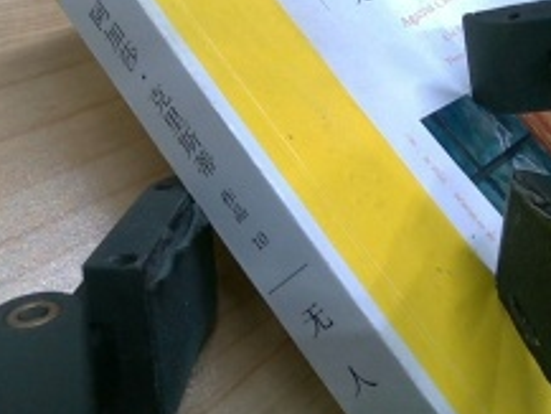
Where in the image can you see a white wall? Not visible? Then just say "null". null
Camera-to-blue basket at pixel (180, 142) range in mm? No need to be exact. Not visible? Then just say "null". null
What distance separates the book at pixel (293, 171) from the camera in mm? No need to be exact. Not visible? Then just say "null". 85
